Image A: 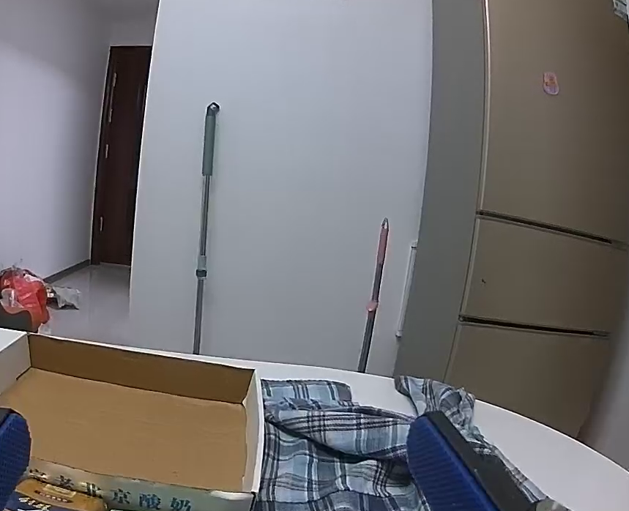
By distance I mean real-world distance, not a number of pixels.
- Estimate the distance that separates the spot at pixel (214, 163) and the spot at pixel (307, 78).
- My estimate is 0.4 m.
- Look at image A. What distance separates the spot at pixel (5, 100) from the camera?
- It's 2.2 m away.
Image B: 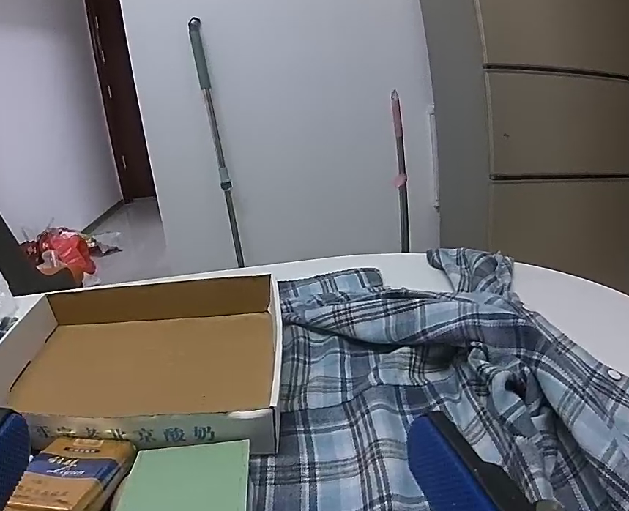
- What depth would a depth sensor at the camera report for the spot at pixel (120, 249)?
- It's 2.9 m away.
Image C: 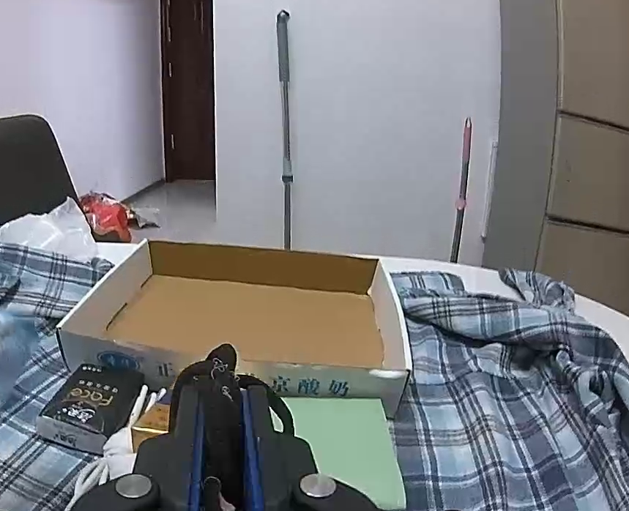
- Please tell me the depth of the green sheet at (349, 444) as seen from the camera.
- It's 0.2 m away.
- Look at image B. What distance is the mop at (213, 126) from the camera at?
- That's 1.4 m.
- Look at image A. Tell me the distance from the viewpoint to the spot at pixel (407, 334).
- Looks like 1.5 m.
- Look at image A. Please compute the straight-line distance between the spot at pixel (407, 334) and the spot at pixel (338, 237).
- The distance is about 0.4 m.
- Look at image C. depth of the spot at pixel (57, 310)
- Close to 0.3 m.
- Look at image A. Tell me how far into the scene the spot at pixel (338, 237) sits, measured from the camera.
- 1.5 m from the camera.
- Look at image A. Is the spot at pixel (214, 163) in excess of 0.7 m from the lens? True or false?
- true
